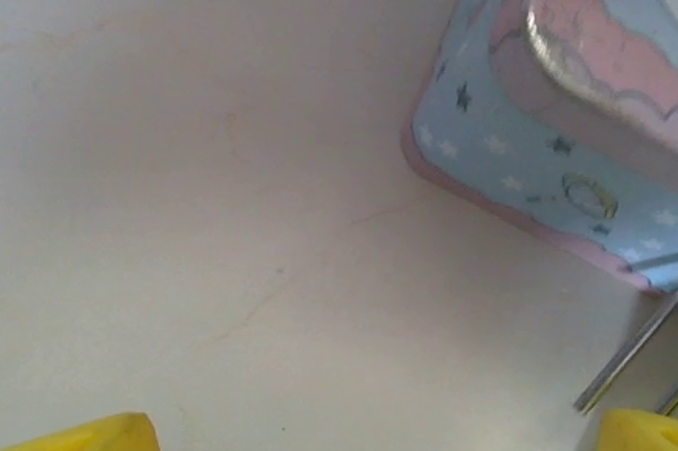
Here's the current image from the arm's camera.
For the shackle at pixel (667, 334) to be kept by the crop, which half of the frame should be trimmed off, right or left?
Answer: left
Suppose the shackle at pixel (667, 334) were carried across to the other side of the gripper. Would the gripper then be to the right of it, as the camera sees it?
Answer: yes
